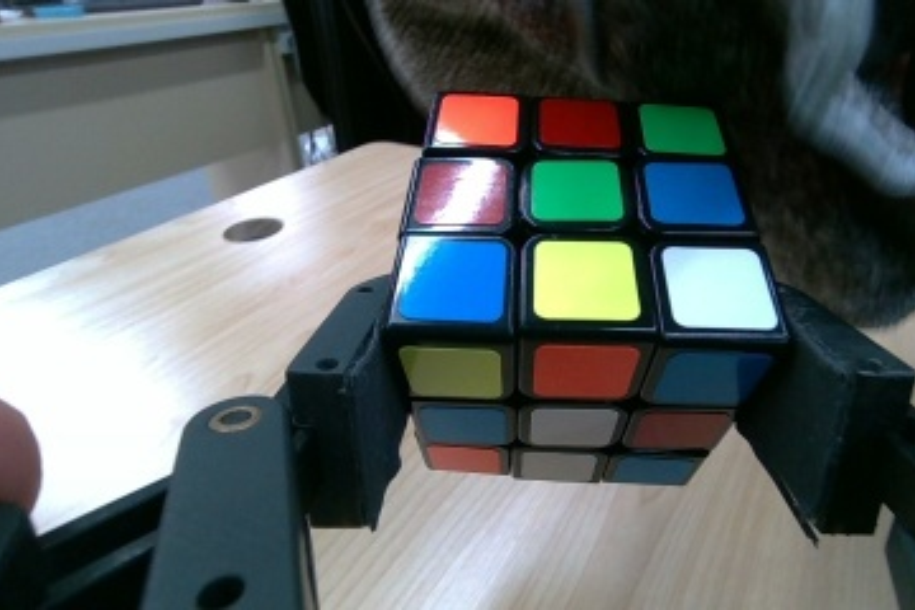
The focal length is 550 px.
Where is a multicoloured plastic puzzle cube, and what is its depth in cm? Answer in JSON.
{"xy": [585, 331], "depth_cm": 8.1}
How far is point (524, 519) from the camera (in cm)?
22.7
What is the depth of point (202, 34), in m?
1.480
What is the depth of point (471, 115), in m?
0.108
